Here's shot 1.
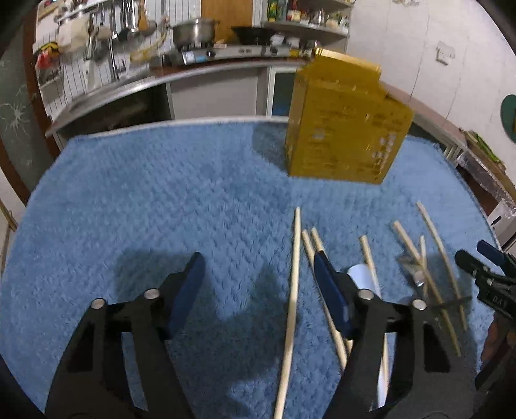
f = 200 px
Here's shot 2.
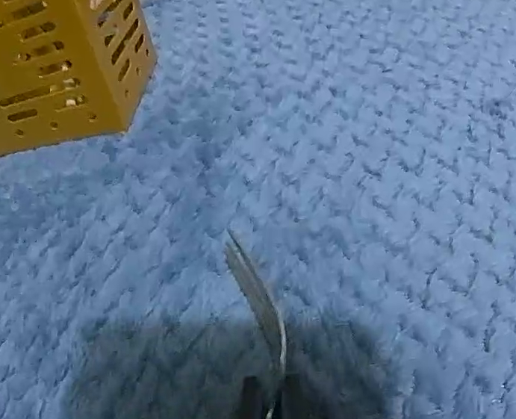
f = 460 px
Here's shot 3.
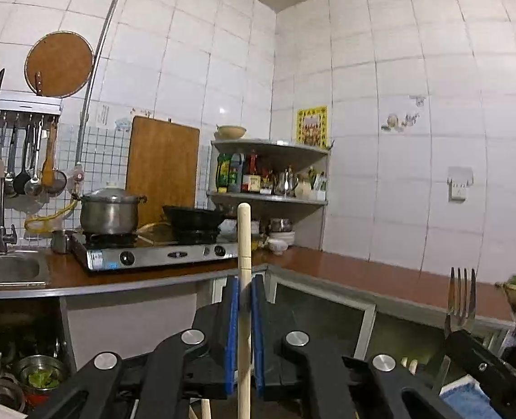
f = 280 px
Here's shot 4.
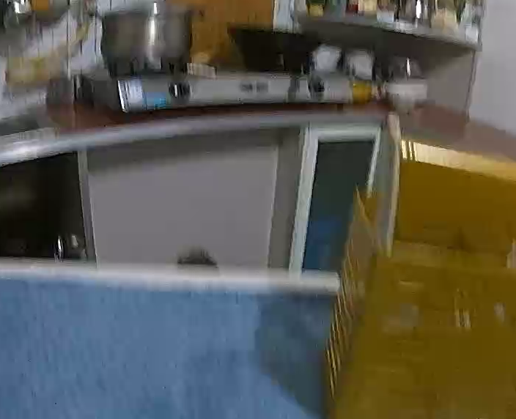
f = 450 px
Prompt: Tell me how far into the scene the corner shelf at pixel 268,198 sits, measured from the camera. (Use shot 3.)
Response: 160.5 centimetres

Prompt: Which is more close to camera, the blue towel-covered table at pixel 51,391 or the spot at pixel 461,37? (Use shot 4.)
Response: the blue towel-covered table at pixel 51,391

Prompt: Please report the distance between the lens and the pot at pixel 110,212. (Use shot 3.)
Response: 94.1 centimetres

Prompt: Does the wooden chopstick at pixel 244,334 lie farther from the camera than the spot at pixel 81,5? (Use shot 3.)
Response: no

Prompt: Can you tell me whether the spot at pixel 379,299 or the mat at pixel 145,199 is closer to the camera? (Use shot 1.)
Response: the spot at pixel 379,299

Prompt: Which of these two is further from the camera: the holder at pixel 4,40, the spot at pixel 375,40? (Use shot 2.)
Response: the spot at pixel 375,40

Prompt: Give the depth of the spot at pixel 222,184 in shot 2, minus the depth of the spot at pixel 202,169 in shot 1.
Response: -7.7 centimetres

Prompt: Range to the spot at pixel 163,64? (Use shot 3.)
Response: 142.1 centimetres

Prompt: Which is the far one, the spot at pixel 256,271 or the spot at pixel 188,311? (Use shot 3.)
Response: the spot at pixel 256,271

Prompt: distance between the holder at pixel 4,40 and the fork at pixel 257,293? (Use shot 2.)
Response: 16.4 centimetres

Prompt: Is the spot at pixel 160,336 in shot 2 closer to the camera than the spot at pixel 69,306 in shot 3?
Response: yes

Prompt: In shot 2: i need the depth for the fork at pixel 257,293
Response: 14.3 centimetres

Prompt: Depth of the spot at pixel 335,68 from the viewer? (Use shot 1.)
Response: 20.8 centimetres

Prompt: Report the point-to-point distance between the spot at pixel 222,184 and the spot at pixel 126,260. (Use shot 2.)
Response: 4.8 centimetres

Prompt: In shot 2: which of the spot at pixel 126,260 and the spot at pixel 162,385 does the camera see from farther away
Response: the spot at pixel 126,260

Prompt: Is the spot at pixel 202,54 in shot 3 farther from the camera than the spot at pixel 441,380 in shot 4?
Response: yes

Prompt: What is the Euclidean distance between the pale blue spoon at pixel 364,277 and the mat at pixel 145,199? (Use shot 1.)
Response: 26.2 centimetres

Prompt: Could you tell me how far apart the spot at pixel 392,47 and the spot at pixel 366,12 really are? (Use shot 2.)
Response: 4.8 centimetres

